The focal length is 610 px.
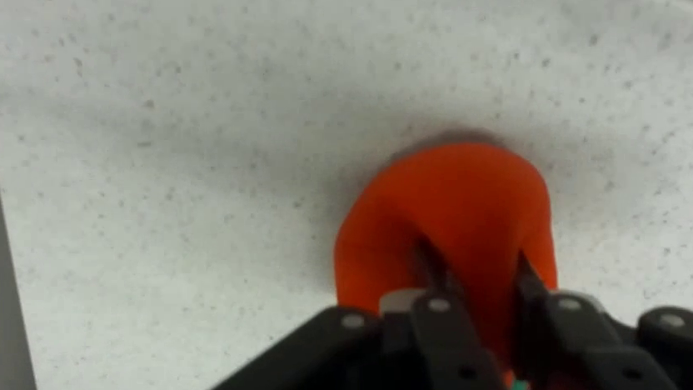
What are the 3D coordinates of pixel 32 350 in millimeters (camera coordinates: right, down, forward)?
(-155, 77, 303)

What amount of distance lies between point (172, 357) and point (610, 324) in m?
0.220

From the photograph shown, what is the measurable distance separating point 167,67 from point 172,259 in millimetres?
87

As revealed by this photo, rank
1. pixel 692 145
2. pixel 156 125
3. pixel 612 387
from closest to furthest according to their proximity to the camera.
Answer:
1. pixel 612 387
2. pixel 692 145
3. pixel 156 125

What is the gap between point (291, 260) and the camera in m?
0.234

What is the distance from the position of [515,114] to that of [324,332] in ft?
0.314

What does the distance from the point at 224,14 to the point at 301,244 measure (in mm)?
90

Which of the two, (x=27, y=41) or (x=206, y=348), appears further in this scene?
(x=206, y=348)

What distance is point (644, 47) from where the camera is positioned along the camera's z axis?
160 mm

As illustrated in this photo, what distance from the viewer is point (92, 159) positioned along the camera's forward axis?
214 millimetres

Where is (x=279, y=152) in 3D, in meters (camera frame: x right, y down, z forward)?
(-0.022, -0.014, 0.200)

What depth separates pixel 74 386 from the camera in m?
0.319

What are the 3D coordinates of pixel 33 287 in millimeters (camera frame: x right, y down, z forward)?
(-136, 40, 267)

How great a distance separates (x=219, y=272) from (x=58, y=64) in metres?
0.097

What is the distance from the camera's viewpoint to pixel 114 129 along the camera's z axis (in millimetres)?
203

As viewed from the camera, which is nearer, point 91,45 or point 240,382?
point 240,382

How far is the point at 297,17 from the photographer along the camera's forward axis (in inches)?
6.61

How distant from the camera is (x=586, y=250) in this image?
0.209 m

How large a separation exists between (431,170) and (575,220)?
0.059m

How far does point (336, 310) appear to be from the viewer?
0.401 feet

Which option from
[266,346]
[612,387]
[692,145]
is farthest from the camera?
[266,346]

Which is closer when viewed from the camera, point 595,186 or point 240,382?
point 240,382

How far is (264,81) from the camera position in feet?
0.601
